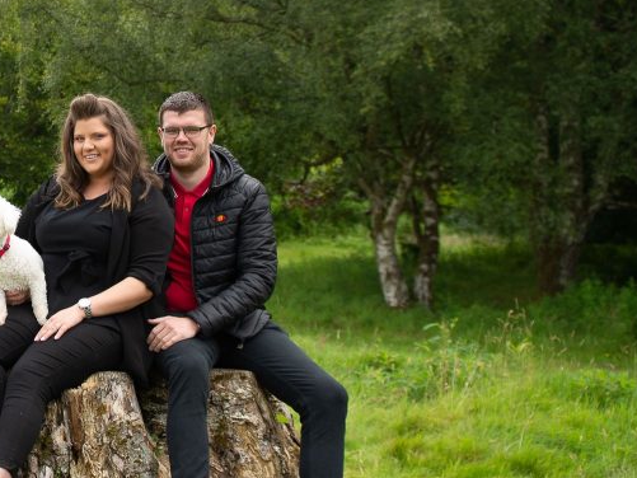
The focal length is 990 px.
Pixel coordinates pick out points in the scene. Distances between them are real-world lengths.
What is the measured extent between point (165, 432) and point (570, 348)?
10394 millimetres

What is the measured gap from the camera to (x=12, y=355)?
4.26 m

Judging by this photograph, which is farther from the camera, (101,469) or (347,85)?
(347,85)

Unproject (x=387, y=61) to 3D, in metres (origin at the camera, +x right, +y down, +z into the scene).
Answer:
(0.97, -2.55, 14.42)

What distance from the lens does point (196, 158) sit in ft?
15.3

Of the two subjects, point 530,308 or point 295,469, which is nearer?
point 295,469

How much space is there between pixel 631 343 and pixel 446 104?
4475mm

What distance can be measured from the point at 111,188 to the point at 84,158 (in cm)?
21

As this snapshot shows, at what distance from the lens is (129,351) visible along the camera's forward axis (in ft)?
14.2

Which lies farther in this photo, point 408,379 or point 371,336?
point 371,336

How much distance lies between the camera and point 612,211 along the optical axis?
18335mm

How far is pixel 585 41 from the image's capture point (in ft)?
52.3

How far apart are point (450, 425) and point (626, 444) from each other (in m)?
1.25

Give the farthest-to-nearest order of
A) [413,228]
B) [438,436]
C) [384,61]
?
[413,228] > [384,61] > [438,436]

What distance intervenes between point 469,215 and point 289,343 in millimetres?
12178

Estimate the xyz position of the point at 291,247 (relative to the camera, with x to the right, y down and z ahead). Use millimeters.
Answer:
(-728, 222, 26552)

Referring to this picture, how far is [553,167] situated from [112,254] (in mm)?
13022

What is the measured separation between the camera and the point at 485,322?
16014 mm

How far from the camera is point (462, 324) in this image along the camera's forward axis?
52.3 ft

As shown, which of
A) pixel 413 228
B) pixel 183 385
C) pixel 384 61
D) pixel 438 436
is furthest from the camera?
pixel 413 228

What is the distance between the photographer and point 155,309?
4530mm

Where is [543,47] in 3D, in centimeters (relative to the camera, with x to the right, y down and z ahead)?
(360, -308, 1642)

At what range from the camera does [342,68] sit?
616 inches
